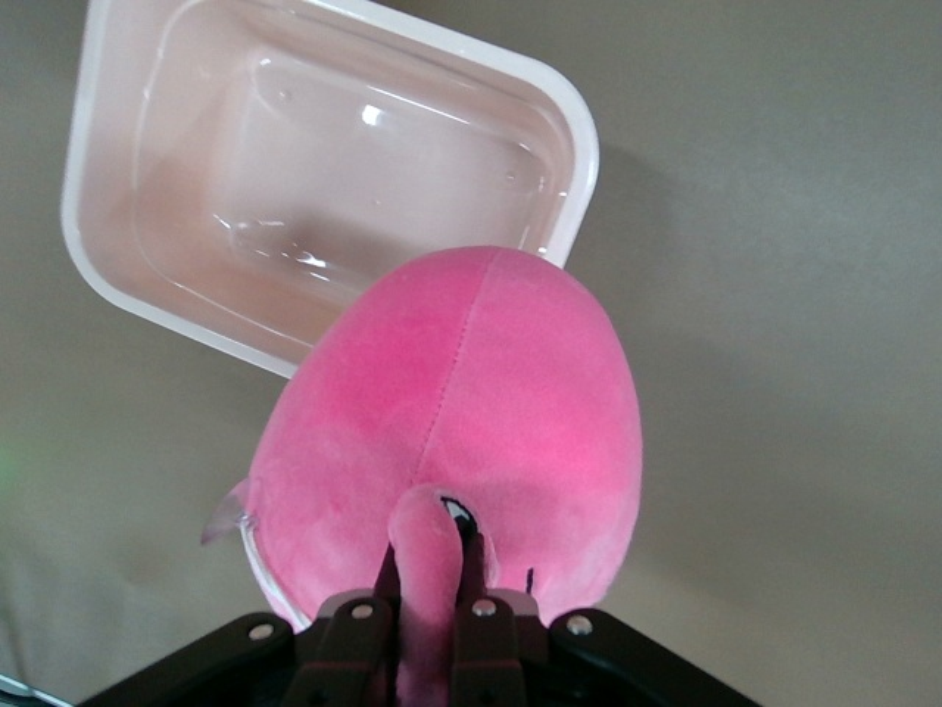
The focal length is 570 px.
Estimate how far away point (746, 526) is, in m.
0.512
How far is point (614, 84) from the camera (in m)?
0.441
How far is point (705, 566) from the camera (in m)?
0.527
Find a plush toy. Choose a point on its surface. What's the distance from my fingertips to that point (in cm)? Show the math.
Where the fingertips would meet: pixel (437, 563), depth ≈ 16.4 cm
Plush toy: pixel (468, 383), depth ≈ 18.6 cm
Ahead = object depth − fingertip depth = 18.6 − 16.4 = 2.2 cm
Right of the fingertips ≈ 0.9 cm
Down from the fingertips ≈ -5.1 cm
Straight-line distance = √(ahead² + right² + down²) = √(2.2² + 0.9² + (-5.1)²) = 5.6 cm
